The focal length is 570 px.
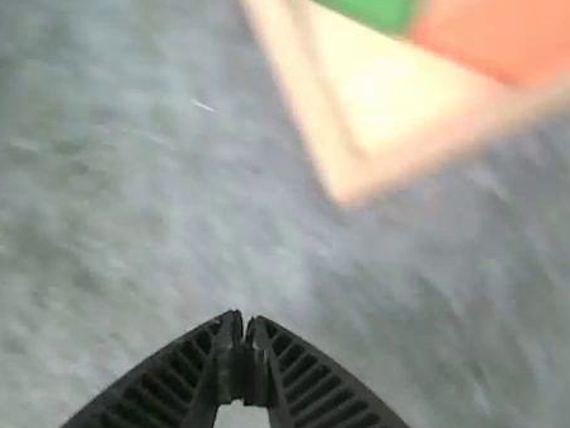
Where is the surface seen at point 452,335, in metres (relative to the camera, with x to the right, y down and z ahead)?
(0.054, 0.039, 0.187)

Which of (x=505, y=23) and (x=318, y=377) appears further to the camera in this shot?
(x=505, y=23)

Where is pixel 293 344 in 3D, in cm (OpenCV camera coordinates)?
(0.2, 2.7, 11.8)

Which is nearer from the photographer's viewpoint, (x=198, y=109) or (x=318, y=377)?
(x=318, y=377)

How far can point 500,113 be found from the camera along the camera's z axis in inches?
7.04

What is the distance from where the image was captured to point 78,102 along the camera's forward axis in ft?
0.538

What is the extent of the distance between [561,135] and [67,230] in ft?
0.502

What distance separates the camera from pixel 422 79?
0.576ft

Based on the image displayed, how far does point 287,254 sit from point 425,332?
0.052 m

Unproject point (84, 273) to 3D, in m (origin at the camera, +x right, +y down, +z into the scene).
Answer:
(-0.059, 0.018, 0.169)

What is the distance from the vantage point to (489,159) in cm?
18.2

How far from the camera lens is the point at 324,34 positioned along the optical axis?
0.556 ft

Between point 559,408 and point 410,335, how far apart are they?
58 millimetres

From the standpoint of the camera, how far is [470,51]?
0.576 ft

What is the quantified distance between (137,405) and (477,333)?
125 millimetres

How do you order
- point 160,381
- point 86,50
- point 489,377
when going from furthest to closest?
point 489,377
point 86,50
point 160,381

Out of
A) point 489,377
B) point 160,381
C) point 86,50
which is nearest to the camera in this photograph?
point 160,381

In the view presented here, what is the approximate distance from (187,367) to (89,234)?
7.3 cm

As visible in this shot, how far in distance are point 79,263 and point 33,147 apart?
36 millimetres

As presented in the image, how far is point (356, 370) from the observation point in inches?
7.21

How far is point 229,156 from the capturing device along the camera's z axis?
171 millimetres

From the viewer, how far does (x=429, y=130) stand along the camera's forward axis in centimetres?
17.8
